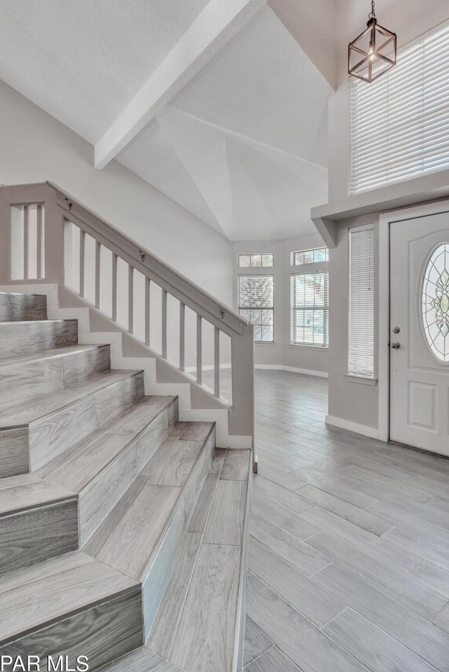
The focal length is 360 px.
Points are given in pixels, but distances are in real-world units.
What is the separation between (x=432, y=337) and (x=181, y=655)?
9.54ft

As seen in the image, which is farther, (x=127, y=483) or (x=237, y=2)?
(x=237, y=2)

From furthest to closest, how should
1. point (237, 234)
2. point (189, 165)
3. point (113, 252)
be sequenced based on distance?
point (237, 234), point (189, 165), point (113, 252)

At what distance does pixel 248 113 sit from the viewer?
13.6 feet

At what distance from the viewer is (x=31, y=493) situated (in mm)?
1252

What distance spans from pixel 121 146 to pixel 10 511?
5003 mm

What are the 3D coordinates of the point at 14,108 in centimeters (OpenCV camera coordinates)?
(-299, -324, 490)

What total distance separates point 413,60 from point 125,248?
2.88 metres

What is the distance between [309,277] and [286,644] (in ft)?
20.4

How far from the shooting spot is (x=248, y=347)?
2660mm

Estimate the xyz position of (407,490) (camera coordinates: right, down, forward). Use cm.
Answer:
(123, 103, 248)

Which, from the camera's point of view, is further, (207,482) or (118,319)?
(118,319)

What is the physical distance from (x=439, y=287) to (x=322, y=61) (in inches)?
96.3

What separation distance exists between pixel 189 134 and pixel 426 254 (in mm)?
3383

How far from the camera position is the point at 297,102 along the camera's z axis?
3.77 m

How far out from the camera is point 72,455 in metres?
1.61

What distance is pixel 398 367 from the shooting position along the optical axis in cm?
329

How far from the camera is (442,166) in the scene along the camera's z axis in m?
2.82

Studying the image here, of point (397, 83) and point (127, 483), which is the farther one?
point (397, 83)

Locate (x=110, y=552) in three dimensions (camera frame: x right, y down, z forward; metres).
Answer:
(-0.39, 0.74, 1.26)

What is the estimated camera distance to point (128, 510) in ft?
5.02

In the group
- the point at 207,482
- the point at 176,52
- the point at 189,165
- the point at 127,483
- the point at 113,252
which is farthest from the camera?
the point at 189,165

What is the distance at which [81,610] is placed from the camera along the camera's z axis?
3.30 feet
